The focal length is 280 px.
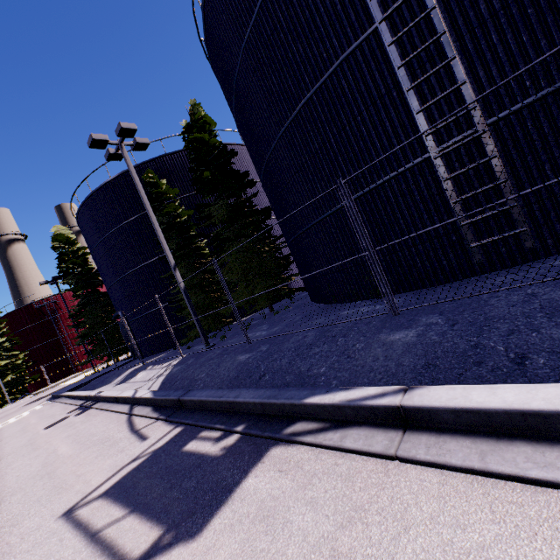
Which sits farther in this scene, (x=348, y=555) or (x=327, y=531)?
(x=327, y=531)

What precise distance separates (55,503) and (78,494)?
410 millimetres

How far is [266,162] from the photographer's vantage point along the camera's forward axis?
1087cm

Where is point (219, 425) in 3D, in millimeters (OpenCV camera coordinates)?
(-971, 2325, 4469)

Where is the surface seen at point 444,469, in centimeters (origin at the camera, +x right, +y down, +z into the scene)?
(128, 148, 219)

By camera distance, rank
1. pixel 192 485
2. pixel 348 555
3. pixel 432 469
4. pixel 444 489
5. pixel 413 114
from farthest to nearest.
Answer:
pixel 413 114 → pixel 192 485 → pixel 432 469 → pixel 444 489 → pixel 348 555

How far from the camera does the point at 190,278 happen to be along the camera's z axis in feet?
53.8

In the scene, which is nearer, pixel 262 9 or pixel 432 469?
pixel 432 469

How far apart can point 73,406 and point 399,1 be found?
1845 centimetres

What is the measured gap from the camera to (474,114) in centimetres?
545

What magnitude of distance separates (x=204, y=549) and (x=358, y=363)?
346 centimetres

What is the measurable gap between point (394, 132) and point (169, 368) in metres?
11.9

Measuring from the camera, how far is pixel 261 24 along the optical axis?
824 cm

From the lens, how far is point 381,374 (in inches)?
172

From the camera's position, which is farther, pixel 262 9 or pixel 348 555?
pixel 262 9

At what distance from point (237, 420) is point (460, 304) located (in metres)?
4.41

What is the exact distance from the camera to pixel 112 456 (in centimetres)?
526

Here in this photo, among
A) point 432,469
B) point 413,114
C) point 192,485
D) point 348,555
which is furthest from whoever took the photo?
point 413,114

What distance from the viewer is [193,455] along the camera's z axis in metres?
4.03

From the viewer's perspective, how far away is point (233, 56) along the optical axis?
1000 centimetres

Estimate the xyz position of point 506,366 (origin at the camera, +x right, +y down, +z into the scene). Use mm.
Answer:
(2630, 1002, 3256)

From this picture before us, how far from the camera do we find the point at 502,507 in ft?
5.83

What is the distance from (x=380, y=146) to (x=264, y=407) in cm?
643
